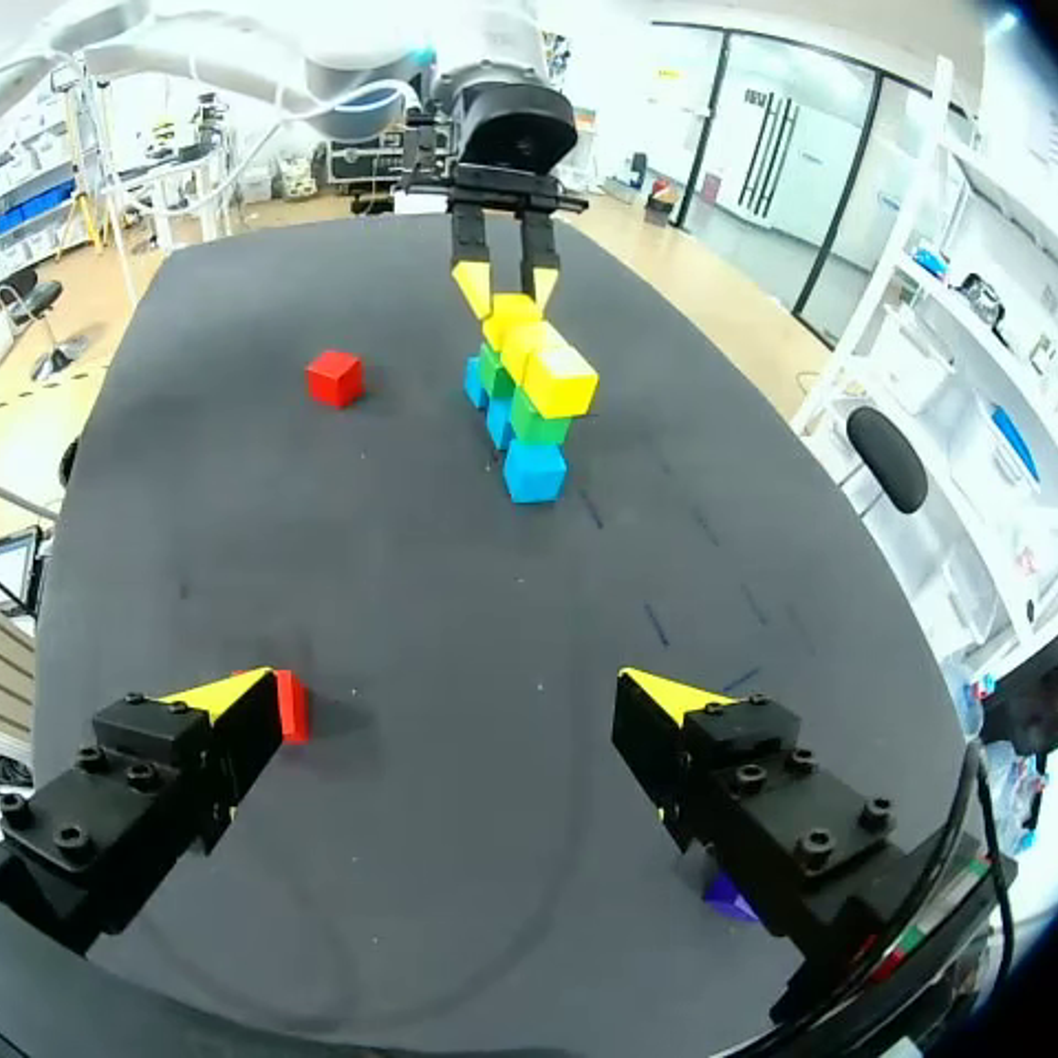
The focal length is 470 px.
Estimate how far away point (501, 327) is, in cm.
29.1
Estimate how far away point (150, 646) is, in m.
0.21
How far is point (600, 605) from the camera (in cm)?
26.3
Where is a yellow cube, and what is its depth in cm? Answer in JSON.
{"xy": [560, 380], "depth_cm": 24.5}
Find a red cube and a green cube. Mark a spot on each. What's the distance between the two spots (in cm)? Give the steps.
Red cube: pixel (333, 375), depth ~ 32.2 cm
Green cube: pixel (530, 428), depth ~ 28.2 cm
Difference across the image ~ 14.4 cm
Depth difference = 32.2 - 28.2 = 4.0 cm
Straight-line distance = sqrt(difference across the image**2 + depth difference**2) = sqrt(14.4**2 + 4.0**2) = 14.9 cm
